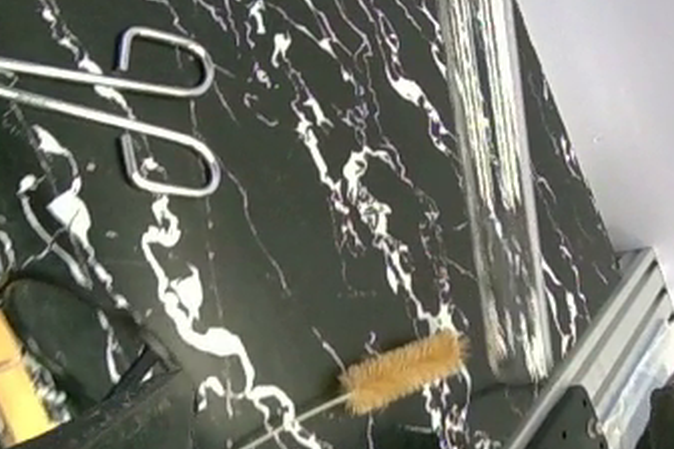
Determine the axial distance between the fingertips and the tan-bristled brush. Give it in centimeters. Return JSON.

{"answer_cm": 16.6}

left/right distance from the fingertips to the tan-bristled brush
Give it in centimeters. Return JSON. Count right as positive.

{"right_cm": -1.9}

